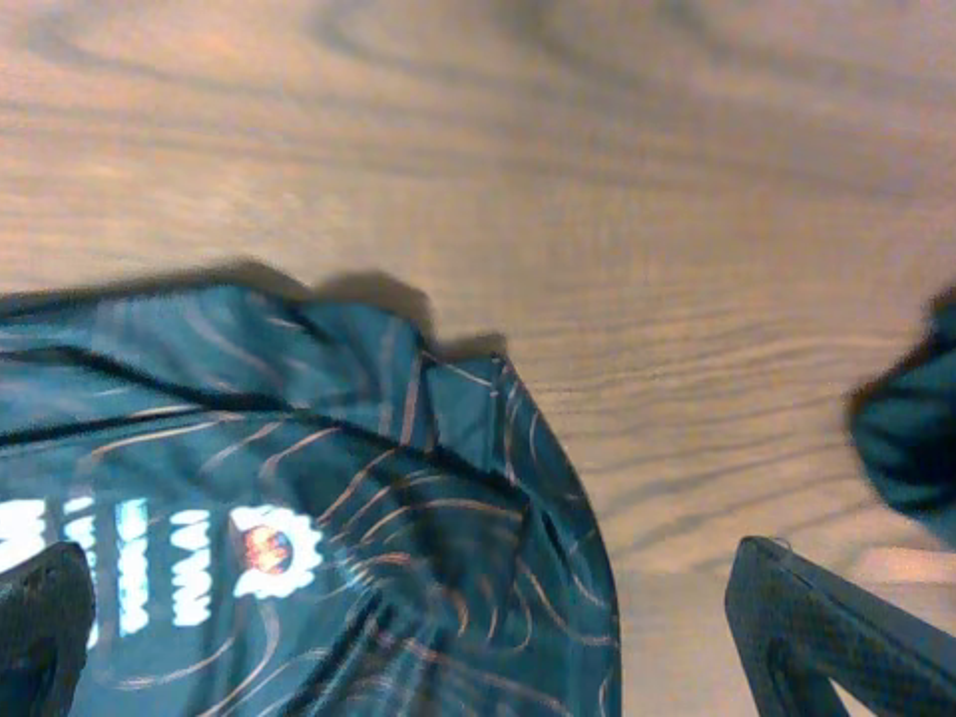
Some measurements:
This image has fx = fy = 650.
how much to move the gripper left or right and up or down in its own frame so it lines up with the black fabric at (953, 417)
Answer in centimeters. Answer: 25.6 cm right, 8.0 cm down
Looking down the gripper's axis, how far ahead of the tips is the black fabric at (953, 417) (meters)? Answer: ~0.191 m
